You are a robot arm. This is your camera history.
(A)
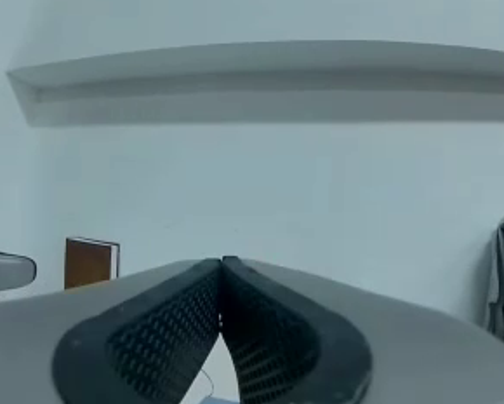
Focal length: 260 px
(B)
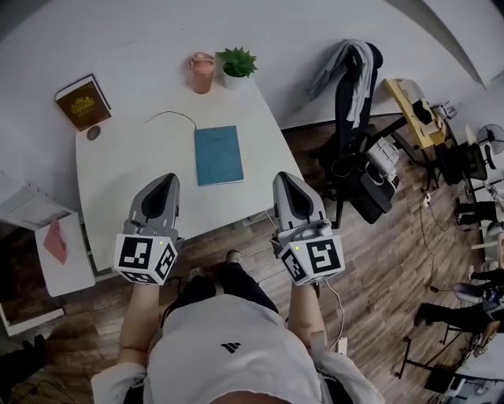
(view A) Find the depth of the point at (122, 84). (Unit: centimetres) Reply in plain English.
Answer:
Relative to the camera, the point at (122, 84) sits at a depth of 68.5cm.
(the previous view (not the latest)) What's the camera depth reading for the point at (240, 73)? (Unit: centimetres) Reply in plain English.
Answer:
The point at (240, 73) has a depth from the camera of 66.6cm.
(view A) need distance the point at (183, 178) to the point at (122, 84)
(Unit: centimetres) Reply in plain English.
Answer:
The actual distance between the point at (183, 178) and the point at (122, 84) is close to 36.0cm.
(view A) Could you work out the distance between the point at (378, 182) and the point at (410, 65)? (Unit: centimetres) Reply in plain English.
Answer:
Measured point to point, the point at (378, 182) and the point at (410, 65) are 33.2cm apart.
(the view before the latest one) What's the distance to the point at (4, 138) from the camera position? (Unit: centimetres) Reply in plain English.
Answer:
Relative to the camera, the point at (4, 138) sits at a depth of 61.0cm.
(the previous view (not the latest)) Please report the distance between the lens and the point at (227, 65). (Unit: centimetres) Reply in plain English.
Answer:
The range from the camera to the point at (227, 65) is 61.6cm.
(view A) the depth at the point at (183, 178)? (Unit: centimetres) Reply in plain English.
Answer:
Judging by eye, the point at (183, 178) is 68.4cm from the camera.
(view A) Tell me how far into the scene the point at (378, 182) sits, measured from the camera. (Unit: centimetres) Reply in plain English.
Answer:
In camera coordinates, the point at (378, 182) has a depth of 66.2cm.
